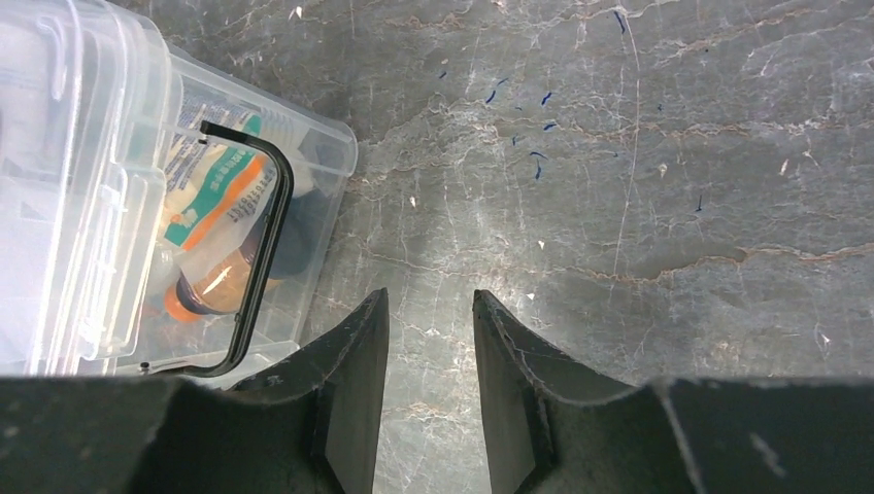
how far in front of the tool tip is the lid @ column 86, row 95, along the approach
(in cm) Format: JSON
=> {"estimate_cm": 4.6}
How far should you strafe to line up with the lid @ column 86, row 95? (in cm) Format: JSON Use signs: + is left.
=> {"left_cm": 11.0}
